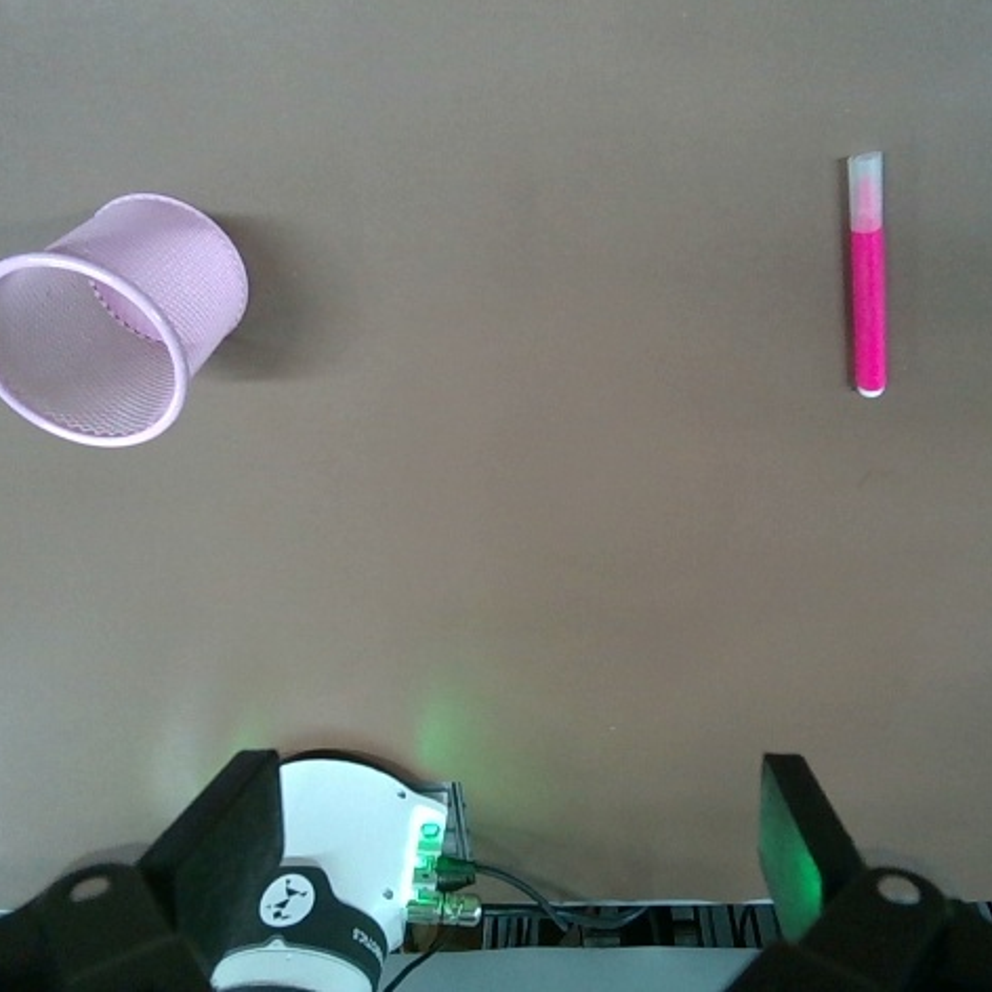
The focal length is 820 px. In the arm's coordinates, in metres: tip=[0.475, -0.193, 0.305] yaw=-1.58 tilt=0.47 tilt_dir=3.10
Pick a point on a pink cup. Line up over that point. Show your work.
Pink cup: pixel (104, 320)
Spot straight below the gripper: (555, 298)
Gap right in the picture ~ -0.235 m
Gap up in the picture ~ -0.001 m
Picture right, in the arm's axes = (cos(yaw), sin(yaw)) = (cos(-1.58), sin(-1.58)) = (-0.009, -1.000)
Picture up, in the arm's axes = (-sin(yaw), cos(yaw)) = (1.000, -0.009)
Move = gap right * picture right + gap up * picture up = -0.235 * (-0.009, -1.000) + (-0.001) * (1.000, -0.009) = (0.001, 0.235) m
Goal = tip + move = (0.475, -0.193) + (0.001, 0.235) = (0.476, 0.042) m
Distance to move = sqrt(0.001**2 + 0.235**2) = 0.235 m
Lined up before moving (within 0.02 m)? 0.235 >= 0.02, so no
